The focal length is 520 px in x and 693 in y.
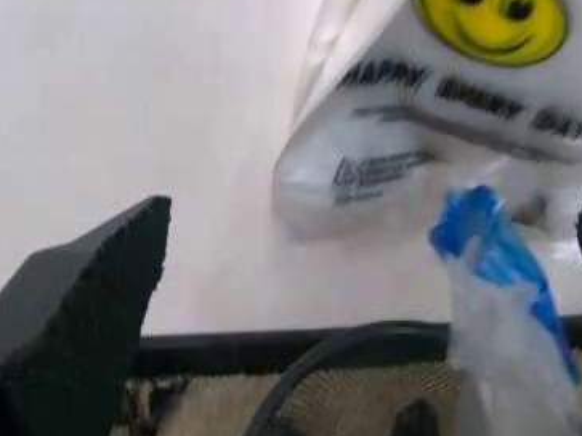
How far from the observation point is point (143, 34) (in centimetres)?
38.8

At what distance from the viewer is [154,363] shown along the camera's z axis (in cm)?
57.0

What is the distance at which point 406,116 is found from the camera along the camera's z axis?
1.406 ft

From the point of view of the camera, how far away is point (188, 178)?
1.500 feet

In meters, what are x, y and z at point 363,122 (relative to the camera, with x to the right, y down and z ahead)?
(0.060, -0.058, 0.421)

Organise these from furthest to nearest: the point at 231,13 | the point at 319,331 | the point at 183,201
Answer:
the point at 319,331 > the point at 183,201 > the point at 231,13

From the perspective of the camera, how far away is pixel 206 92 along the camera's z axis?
0.417m

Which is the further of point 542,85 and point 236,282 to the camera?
point 236,282

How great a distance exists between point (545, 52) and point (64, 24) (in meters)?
0.354

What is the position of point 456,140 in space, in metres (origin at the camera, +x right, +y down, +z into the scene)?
(0.142, -0.050, 0.435)

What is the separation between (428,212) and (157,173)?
244mm

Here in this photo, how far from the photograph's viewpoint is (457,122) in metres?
0.425

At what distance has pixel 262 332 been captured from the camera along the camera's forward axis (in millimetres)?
574

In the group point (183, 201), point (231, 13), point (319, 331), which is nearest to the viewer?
point (231, 13)

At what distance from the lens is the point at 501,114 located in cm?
41.3

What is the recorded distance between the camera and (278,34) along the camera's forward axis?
399 mm

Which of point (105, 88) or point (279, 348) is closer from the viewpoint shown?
point (105, 88)

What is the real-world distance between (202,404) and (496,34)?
0.406 meters

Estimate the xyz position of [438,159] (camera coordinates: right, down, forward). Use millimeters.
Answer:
(131, -38, 448)

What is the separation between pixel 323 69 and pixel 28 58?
0.213 meters

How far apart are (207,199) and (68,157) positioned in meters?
0.115

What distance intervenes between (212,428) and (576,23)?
447 mm
